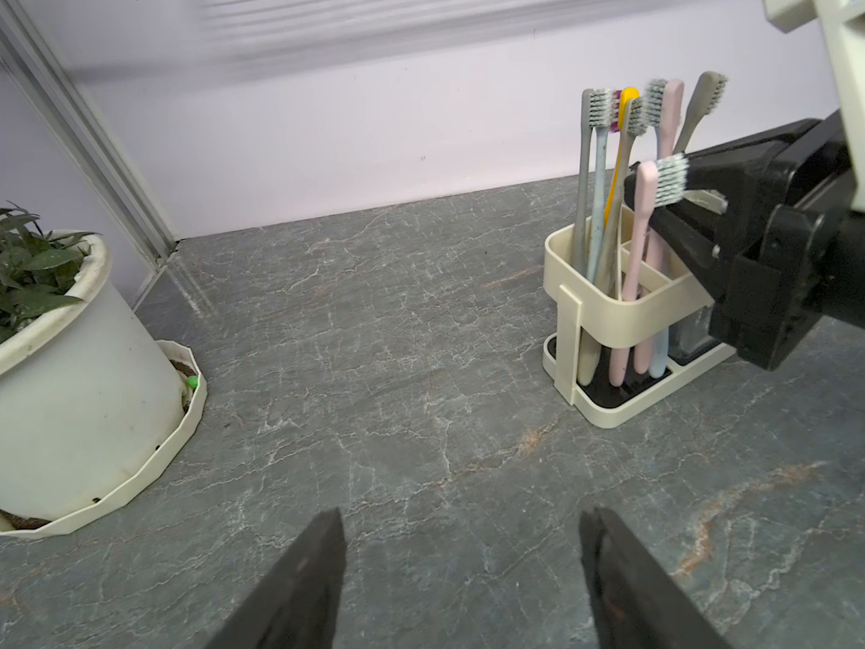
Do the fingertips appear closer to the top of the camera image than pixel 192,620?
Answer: Yes.
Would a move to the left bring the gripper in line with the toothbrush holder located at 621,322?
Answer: No
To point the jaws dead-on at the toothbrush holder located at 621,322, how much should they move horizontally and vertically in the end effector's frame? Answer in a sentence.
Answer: To center the toothbrush holder located at 621,322 on the tool axis, the gripper moves 9.6 cm to the right and 2.7 cm down.
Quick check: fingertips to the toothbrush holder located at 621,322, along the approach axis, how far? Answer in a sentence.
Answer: To be level with the toothbrush holder located at 621,322, the gripper must still advance 14.3 cm.
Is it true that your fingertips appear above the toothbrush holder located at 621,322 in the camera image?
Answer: No.
